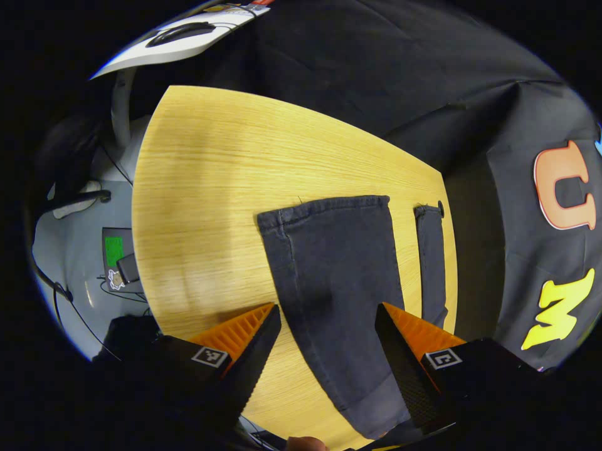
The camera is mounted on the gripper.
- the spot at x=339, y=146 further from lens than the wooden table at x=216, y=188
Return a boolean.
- True
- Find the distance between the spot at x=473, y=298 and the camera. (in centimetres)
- Its depth is about 44.2 centimeters.
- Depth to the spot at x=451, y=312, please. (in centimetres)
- 44.3 centimeters from the camera.
